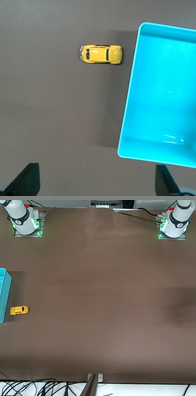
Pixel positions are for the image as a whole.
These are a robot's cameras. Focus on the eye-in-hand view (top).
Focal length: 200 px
- The car at x=101, y=54: nearer than 20 cm to the end effector's fingertips? Return JSON.
- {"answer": false}
- Which direction, left or right, aligns the end effector with the bin at x=172, y=91? Return JSON.
- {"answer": "right"}
- If I want the jaws centered on the bin at x=172, y=91 vertically in the wrist view, how far up or down do I go, in cm? Return JSON. Use signs: + is up.
- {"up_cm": 3.0}
- Along the gripper's pointing direction, would the bin at x=172, y=91 lie beyond a 21 cm advance? Return JSON.
- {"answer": true}
